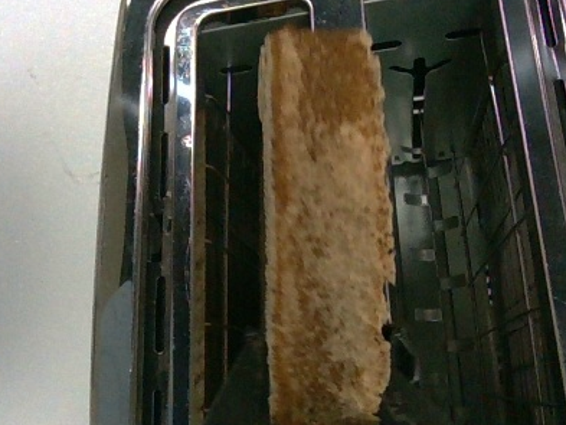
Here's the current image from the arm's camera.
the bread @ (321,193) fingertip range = 0.03 meters.
